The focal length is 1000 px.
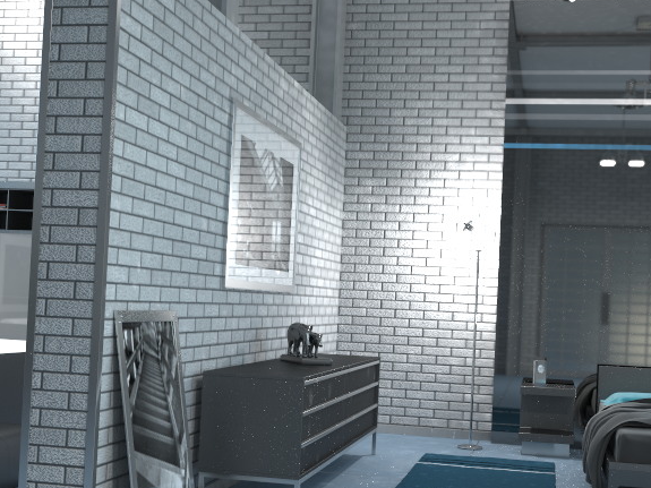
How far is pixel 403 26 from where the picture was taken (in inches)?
328

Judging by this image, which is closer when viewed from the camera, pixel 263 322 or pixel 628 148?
pixel 263 322

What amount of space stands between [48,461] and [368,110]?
505cm

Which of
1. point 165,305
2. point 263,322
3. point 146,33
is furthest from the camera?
point 263,322

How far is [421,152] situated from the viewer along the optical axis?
822 centimetres

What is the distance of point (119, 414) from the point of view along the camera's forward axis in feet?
13.4

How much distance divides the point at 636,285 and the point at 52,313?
16.6 ft

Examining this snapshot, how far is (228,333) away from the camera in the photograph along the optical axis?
545 cm

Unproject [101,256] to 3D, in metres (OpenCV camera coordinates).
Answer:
(-0.87, 0.05, 3.91)

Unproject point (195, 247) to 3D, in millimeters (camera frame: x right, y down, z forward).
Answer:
(-635, 18, 4912)

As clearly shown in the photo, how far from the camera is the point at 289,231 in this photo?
659cm

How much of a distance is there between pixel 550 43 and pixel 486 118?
76cm

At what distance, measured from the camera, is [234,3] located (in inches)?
216

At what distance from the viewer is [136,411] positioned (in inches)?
161

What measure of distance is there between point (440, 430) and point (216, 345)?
3.28m

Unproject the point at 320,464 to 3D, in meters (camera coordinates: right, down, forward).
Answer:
(-0.02, 1.16, 5.24)

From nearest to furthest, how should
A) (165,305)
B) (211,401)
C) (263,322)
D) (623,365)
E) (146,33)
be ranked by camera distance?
(146,33) → (165,305) → (211,401) → (263,322) → (623,365)

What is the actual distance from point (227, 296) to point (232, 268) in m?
0.15

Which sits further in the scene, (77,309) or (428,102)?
(428,102)

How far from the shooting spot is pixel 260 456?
4823 mm

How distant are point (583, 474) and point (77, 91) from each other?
4.21 metres

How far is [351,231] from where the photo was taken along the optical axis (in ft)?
27.2

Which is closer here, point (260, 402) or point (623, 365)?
point (260, 402)
